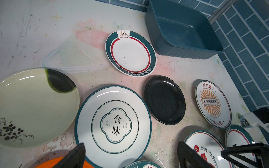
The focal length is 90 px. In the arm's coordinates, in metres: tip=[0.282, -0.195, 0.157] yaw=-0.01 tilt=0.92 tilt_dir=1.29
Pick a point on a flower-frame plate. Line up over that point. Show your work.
Flower-frame plate: at (113, 120)
Going straight down, the gripper lands at: (108, 140)
Gap right in the image ≈ 0.010 m
Gap up in the image ≈ 0.042 m
Image right, in the arm's axes = (cos(yaw), sin(yaw)) = (cos(-0.01), sin(-0.01)) = (1.000, -0.010)
Image up, in the arm's axes = (-sin(yaw), cos(yaw)) = (0.010, 1.000)
Move = gap right * image right + gap up * image up = 0.010 * (1.000, -0.010) + 0.042 * (0.010, 1.000) = (0.010, 0.042) m
Goal = tip + move = (0.282, -0.195) + (0.010, 0.042) = (0.292, -0.153) m
Distance to move = sqrt(0.010^2 + 0.042^2) = 0.043 m
Lined up to begin with (within 0.02 m)? 0.043 >= 0.02, so no
